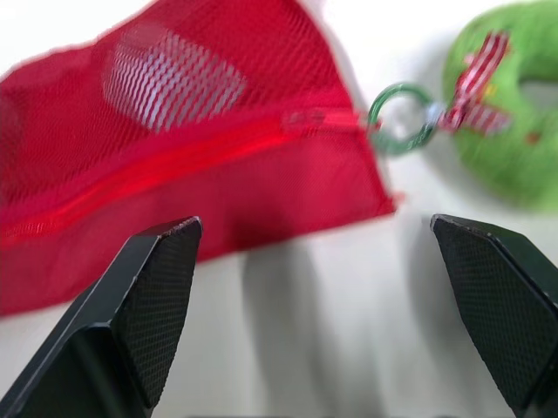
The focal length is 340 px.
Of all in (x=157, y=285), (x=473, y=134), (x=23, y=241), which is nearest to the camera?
(x=157, y=285)

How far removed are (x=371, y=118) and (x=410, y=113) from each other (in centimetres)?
1.3

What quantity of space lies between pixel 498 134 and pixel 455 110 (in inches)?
0.56

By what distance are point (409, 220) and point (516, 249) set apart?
0.120ft

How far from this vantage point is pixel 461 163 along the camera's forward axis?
10.4cm

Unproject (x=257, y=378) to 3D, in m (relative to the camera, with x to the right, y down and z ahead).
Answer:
(-0.006, 0.049, 0.098)

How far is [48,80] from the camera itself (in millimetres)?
169

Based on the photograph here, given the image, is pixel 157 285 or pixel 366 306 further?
pixel 366 306

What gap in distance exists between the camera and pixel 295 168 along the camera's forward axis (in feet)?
0.351

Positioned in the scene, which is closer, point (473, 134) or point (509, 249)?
point (509, 249)

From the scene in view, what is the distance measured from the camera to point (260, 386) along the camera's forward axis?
0.318ft

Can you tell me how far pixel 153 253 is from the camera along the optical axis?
0.068 metres

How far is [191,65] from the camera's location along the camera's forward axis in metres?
0.130

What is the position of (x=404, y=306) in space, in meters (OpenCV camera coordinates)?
(0.035, 0.027, 0.096)

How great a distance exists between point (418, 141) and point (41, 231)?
0.142 metres

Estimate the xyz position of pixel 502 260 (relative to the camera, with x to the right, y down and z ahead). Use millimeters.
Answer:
(46, 10, 69)

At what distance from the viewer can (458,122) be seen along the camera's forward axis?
99 mm

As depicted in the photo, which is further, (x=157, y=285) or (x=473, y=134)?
(x=473, y=134)

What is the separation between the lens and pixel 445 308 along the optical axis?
0.306 feet

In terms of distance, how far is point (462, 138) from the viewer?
10.1 centimetres

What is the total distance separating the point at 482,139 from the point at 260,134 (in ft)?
0.214

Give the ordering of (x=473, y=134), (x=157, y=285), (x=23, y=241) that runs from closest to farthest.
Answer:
(x=157, y=285)
(x=473, y=134)
(x=23, y=241)

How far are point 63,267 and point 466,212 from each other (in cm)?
13.6
